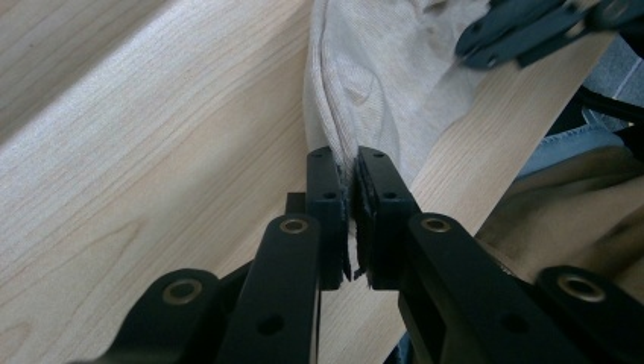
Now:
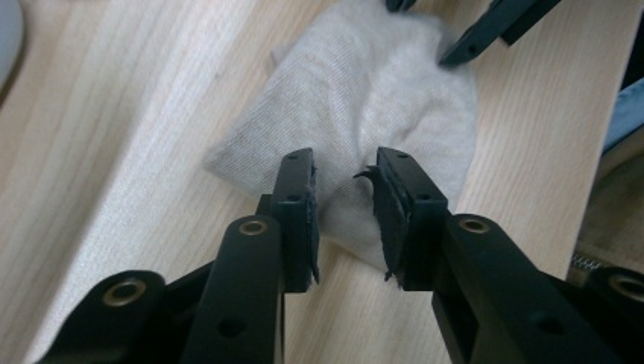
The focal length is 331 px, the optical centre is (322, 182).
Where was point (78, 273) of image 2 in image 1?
[142, 42]
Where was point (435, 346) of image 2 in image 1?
hidden
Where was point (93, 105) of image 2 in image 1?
out of view
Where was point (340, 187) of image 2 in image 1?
moved
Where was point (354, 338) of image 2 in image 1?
hidden
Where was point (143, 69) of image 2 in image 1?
out of view
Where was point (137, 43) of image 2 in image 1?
out of view
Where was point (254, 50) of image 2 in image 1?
out of view
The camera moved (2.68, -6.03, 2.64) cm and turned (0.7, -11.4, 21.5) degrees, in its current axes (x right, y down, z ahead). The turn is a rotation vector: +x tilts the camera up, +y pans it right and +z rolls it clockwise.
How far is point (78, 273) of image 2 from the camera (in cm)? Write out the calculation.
Match in image 1: (142, 42)
Lens distortion: small
Without the rotation = (142, 42) rotated by (-0.7, 11.4, -21.5) degrees = (186, 116)
Shift in y = 116 − 273 = -157 px
Pixels from centre = 116 − 182 = -66 px
Depth = (focal length × move down − pixels from centre × move ahead) ÷ shift = (331 × (-6.03) − (-66) × 2.64) ÷ (-157) = (-1995.93 − (-174.24)) ÷ (-157) = -1821.69 ÷ (-157) = 11.6 cm
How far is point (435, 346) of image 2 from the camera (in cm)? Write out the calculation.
Match in image 1: hidden, so can't triangulate
Estimated depth ≈ 12.4 cm
